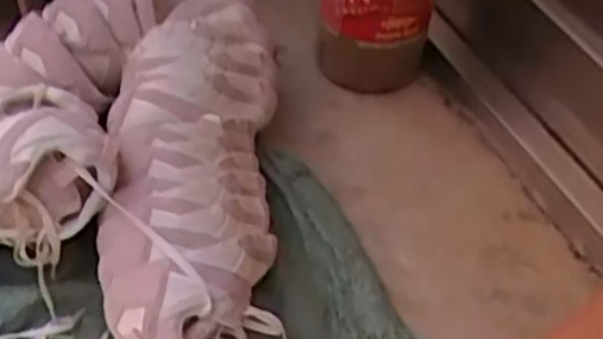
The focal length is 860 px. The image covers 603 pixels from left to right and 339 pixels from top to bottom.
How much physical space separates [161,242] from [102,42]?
12.96 inches

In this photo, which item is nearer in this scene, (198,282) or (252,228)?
(198,282)

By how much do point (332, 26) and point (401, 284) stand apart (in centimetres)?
38.5

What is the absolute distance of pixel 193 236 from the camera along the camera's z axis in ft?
2.765

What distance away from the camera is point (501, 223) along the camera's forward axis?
1141 mm

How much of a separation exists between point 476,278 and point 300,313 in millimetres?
263

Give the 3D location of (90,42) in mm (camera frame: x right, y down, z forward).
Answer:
(-253, -153, 1026)

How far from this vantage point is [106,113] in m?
0.975

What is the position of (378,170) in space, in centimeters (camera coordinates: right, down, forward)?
(10.2, 0.2, 113.6)

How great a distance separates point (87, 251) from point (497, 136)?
0.619m

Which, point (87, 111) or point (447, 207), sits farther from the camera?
point (447, 207)

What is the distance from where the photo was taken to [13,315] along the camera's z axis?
86.7 cm

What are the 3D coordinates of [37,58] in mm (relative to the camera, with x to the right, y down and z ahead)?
(-301, -126, 974)

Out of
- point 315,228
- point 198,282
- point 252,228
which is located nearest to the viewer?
point 198,282

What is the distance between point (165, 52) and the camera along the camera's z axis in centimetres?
101.4

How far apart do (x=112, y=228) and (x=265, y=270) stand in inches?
7.30

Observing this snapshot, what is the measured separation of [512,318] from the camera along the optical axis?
40.72 inches

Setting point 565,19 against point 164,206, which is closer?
point 164,206

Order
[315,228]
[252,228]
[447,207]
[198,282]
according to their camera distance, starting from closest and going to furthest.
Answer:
[198,282] → [252,228] → [315,228] → [447,207]

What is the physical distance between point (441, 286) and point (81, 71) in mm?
493

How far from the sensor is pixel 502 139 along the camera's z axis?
1226 mm

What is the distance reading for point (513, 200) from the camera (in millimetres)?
1159

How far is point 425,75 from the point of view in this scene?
1.281 meters
